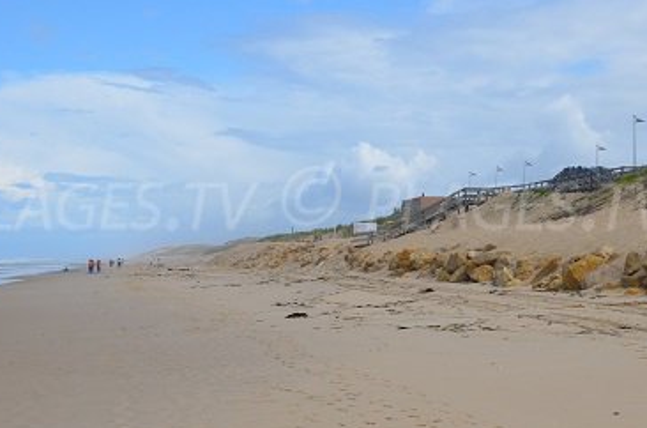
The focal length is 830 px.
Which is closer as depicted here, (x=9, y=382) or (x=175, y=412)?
(x=175, y=412)

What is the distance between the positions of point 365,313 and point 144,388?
7.69m

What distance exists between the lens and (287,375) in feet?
29.7

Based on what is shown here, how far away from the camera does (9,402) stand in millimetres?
8272

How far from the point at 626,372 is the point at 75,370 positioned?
21.5 ft

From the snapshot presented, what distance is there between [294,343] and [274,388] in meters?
3.57

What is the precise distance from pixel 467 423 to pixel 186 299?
1834cm

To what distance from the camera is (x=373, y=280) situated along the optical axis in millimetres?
27480

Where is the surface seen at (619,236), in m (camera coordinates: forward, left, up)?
(22.55, -8.20, -0.61)

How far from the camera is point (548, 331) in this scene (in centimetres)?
1148

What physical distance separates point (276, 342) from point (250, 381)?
3.39 metres

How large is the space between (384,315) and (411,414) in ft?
29.0

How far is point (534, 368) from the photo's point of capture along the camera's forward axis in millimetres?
8636

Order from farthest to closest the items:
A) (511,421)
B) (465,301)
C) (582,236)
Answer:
(582,236), (465,301), (511,421)

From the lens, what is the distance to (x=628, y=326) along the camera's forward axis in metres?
11.3

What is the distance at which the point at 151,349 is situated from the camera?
12.3m

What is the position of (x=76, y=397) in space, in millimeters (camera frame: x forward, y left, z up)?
(8408, 2479, -1845)

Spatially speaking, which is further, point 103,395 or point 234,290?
point 234,290

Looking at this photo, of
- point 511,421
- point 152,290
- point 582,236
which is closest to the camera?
point 511,421

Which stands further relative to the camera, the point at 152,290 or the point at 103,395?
the point at 152,290

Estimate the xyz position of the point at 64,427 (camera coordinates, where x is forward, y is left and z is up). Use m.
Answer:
(6.92, 2.14, -1.77)

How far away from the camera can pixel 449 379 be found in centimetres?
825

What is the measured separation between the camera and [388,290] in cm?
2224
